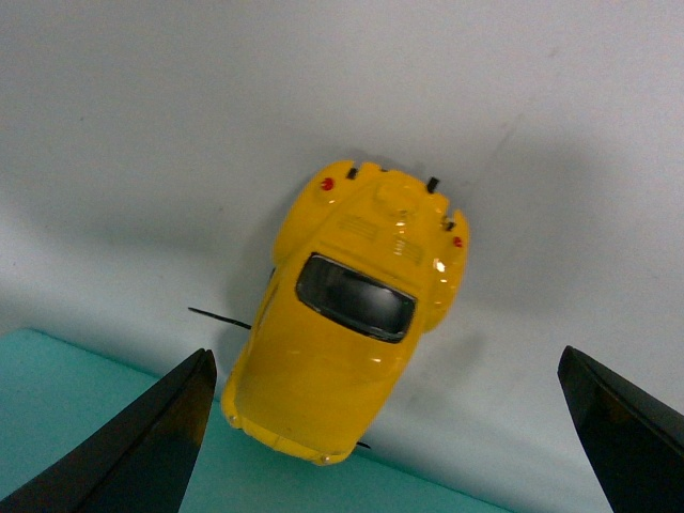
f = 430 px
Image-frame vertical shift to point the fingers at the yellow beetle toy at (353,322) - Up
